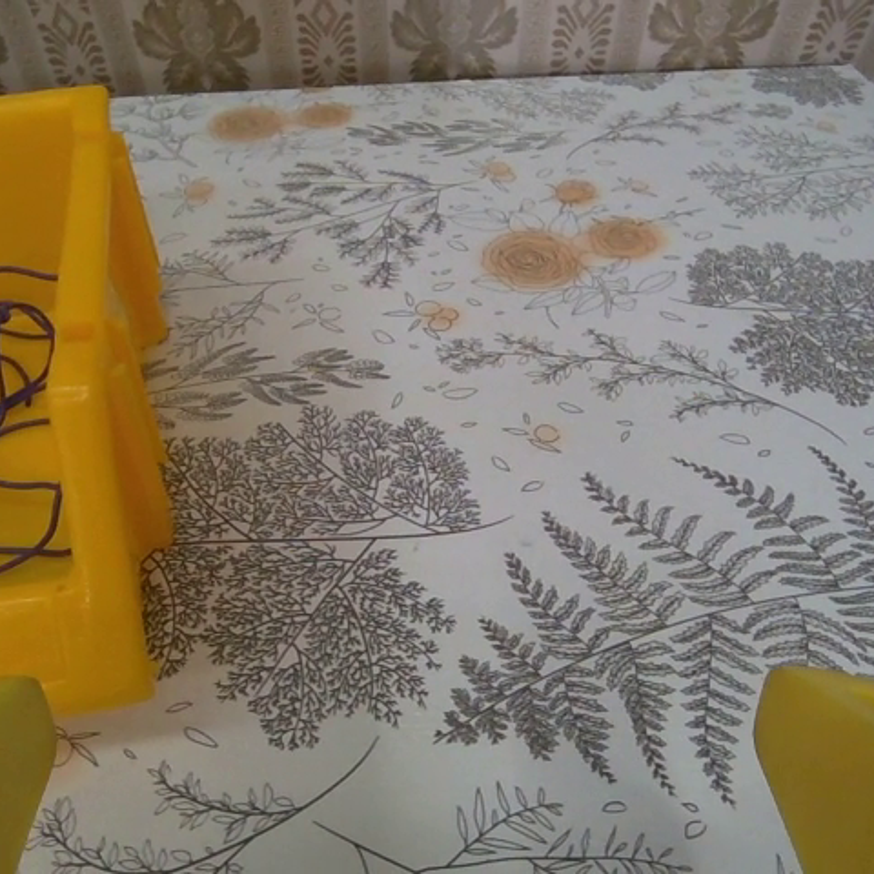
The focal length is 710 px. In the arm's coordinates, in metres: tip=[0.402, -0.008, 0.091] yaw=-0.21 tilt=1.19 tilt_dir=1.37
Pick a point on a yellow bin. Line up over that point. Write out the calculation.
Yellow bin: pixel (111, 474)
Spot straight below the gripper: (414, 852)
Gap right in the picture ≈ -0.057 m
Gap up in the picture ≈ 0.052 m
Picture right, in the arm's axes = (cos(yaw), sin(yaw)) = (cos(-0.21), sin(-0.21)) = (0.978, -0.208)
Picture up, in the arm's axes = (-sin(yaw), cos(yaw)) = (0.208, 0.978)
Move = gap right · picture right + gap up · picture up = -0.057 · (0.978, -0.208) + 0.052 · (0.208, 0.978) = (-0.045, 0.063) m
Target = tip + move = (0.402, -0.008) + (-0.045, 0.063) = (0.357, 0.055) m
Distance to move = √((-0.045)² + 0.063²) = 0.077 m
Lined up to begin with (within 0.02 m)? 0.077 ≥ 0.02, so no
